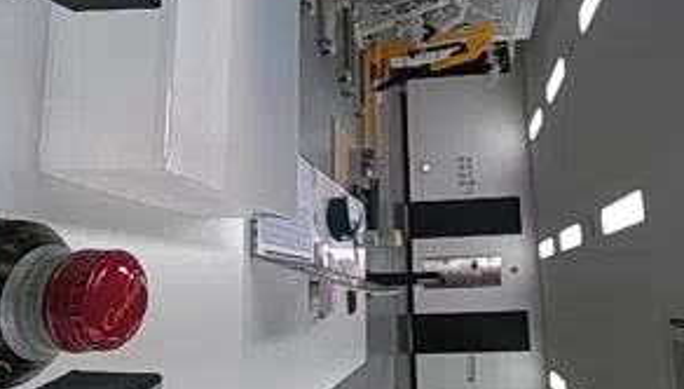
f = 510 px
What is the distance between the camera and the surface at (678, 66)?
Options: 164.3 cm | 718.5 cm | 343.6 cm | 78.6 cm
343.6 cm
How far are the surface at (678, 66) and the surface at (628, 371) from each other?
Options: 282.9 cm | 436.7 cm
282.9 cm
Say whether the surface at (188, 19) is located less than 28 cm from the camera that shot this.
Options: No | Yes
No
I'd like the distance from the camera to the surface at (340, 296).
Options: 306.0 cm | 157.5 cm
157.5 cm
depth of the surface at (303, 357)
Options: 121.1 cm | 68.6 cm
121.1 cm
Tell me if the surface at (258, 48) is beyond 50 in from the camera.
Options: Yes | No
No
